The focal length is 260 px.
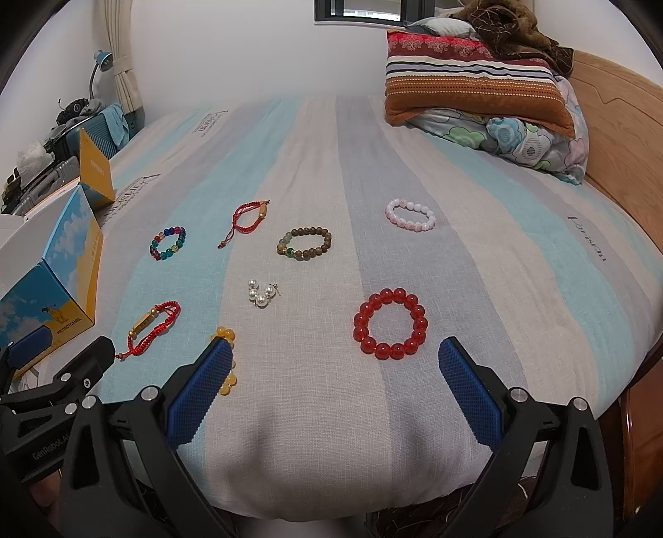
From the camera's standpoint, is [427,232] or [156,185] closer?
[427,232]

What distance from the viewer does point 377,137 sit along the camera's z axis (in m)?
0.656

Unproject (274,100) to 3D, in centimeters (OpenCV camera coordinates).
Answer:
(-29.0, -76.8, 94.8)

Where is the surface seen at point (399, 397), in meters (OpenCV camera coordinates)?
(0.049, 0.102, 0.182)

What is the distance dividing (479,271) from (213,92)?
1.325m

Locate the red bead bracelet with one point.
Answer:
[390,324]

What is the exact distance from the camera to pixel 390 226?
333 mm

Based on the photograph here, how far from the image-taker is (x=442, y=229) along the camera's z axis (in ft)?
1.095

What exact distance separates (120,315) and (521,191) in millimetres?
763

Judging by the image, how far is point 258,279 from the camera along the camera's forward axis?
0.862 ft

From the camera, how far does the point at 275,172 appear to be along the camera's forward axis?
1.523 ft

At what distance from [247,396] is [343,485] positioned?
0.338 ft

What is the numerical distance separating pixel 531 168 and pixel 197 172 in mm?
960

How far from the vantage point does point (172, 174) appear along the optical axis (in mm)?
503

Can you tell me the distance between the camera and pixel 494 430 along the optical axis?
5.6 cm

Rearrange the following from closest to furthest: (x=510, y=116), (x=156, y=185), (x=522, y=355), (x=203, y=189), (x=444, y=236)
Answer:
1. (x=522, y=355)
2. (x=444, y=236)
3. (x=203, y=189)
4. (x=156, y=185)
5. (x=510, y=116)

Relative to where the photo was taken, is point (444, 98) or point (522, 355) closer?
point (522, 355)

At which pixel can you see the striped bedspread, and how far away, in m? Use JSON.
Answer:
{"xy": [332, 414], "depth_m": 0.173}

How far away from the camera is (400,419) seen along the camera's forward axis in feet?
0.554
